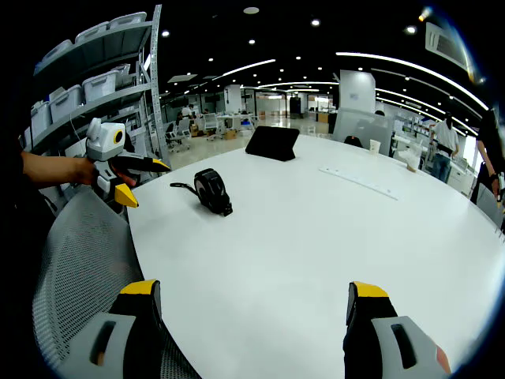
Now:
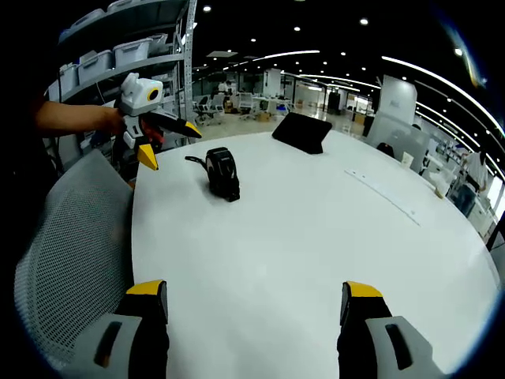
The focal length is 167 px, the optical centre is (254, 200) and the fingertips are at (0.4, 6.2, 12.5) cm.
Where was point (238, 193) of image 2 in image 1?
[230, 207]
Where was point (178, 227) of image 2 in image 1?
[183, 247]
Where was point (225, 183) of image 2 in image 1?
[216, 201]
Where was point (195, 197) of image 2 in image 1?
[190, 218]
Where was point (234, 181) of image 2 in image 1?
[225, 198]
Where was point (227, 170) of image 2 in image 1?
[218, 188]
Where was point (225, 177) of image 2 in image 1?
[216, 195]
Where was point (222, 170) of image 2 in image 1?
[213, 188]
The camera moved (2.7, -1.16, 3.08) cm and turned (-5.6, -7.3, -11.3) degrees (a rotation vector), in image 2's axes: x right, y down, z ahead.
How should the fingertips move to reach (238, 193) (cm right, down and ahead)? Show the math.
Same point in image 1: (230, 207)
Lens distortion: small
Corrected for the turn = (230, 207) rotated by (5.6, 7.3, 11.3) degrees = (252, 188)
Parallax in x = 252 − 238 = 14 px
Pixels from centre = 252 − 254 = -2 px
Depth = (focal length × move right − pixels from centre × move ahead) / parallax = (167 × 2.7 − (-2) × 3.08) / 14 = (450.9 − (-6.16)) / 14 = 457.06 / 14 = 32.6 cm
Right of the camera = (x − centre x) × depth / focal length = (238 − 254) × 32.6 / 167 = -3.1 cm
Down from the camera = (y − centre y) × depth / focal length = (193 − 200) × 32.6 / 167 = -1.4 cm
Offset = (right, down, depth) − fingertips = (-3.1, -1.4, 32.6) − (0.4, 6.2, 12.5) = (-3.5, -7.6, 20.1) cm
Between the fingers? no
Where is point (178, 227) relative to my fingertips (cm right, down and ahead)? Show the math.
Same point in image 1: (183, 247)
Lens distortion: small
Corrected for the turn = (183, 247) rotated by (5.6, 7.3, 11.3) degrees = (202, 216)
Parallax in x = 202 − 178 = 24 px
Pixels from centre = 202 − 254 = -52 px
Depth = (focal length × move right − pixels from centre × move ahead) / parallax = (167 × 2.7 − (-52) × 3.08) / 24 = (450.9 − (-160.16)) / 24 = 611.06 / 24 = 25.5 cm
Right of the camera ≈ -12.6 cm
Down from the camera ≈ 4.5 cm
Offset = (right, down, depth) − fingertips = (-12.6, 4.5, 25.5) − (0.4, 6.2, 12.5) = (-13.0, -1.7, 13.0) cm
Between the fingers? no
